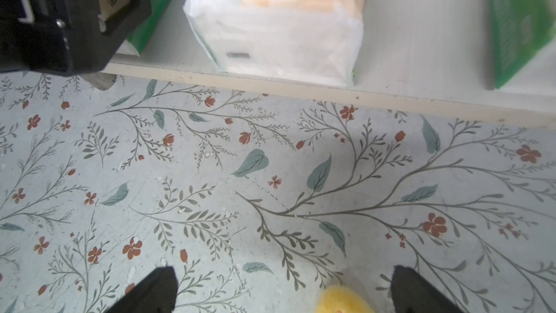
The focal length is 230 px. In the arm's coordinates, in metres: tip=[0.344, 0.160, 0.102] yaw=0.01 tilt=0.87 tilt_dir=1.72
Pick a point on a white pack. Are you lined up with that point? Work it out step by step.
White pack: pixel (275, 1)
Spot straight below the gripper: (304, 269)
Gap right in the image ≈ 0.002 m
Gap up in the image ≈ 0.106 m
Image right, in the arm's axes = (cos(yaw), sin(yaw)) = (cos(0.01), sin(0.01)) = (1.000, 0.010)
Image up, in the arm's axes = (-sin(yaw), cos(yaw)) = (-0.010, 1.000)
Move = gap right × image right + gap up × image up = 0.002 × (1.000, 0.010) + 0.106 × (-0.010, 1.000) = (0.001, 0.106) m
Target = tip + move = (0.344, 0.160) + (0.001, 0.106) = (0.345, 0.266) m
Length of the move = √(0.001² + 0.106²) = 0.106 m
Lined up (within 0.02 m)? 0.106 ≥ 0.02, so no
